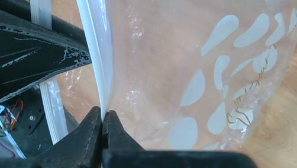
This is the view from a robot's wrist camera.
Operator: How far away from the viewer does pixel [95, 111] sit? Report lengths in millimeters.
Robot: 132 millimeters
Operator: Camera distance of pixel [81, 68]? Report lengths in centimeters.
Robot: 43.9 centimeters
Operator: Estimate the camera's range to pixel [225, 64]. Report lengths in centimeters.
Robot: 34.0 centimeters
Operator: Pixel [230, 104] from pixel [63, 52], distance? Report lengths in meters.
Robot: 0.235 meters
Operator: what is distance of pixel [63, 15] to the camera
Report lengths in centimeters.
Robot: 48.0 centimeters
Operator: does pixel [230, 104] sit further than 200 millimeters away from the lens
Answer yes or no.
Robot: yes
